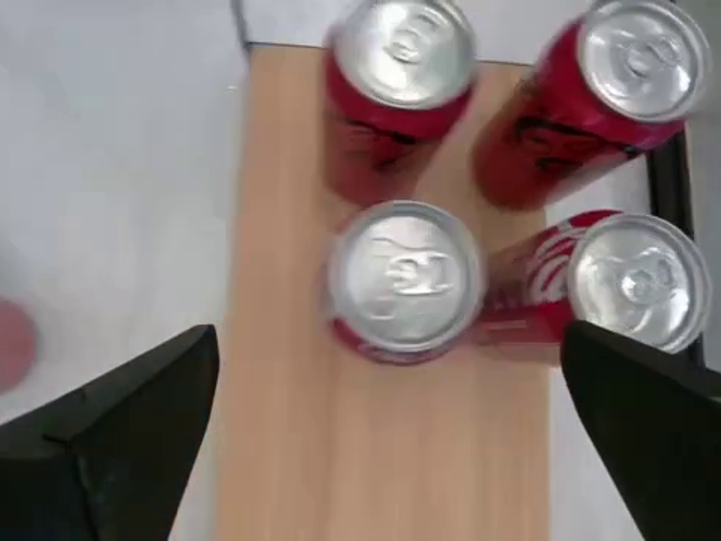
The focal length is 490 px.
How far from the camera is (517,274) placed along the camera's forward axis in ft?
0.713

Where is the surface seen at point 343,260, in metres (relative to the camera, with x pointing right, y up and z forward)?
(-0.006, 0.004, 0.175)

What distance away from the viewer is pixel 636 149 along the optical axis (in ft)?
0.673

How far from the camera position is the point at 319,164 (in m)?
0.307

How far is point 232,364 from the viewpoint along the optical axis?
11.14 inches

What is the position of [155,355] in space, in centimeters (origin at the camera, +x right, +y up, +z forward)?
(-3.7, -1.5, 8.6)

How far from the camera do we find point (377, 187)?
264 mm

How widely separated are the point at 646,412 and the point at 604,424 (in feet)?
0.042

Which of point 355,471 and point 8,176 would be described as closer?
point 355,471

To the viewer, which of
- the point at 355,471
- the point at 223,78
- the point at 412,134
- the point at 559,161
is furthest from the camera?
the point at 223,78

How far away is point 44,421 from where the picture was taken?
6.3 cm

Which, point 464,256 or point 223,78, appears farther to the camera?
point 223,78

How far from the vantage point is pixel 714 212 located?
14.75 inches

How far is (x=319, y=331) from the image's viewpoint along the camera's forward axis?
29.2 centimetres

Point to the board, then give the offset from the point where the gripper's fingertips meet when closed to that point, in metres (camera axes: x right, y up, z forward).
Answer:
(391, 435), offset (0.011, -0.078, 0.175)

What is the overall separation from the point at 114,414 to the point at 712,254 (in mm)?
424

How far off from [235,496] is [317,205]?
17.7 centimetres

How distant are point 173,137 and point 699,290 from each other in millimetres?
327
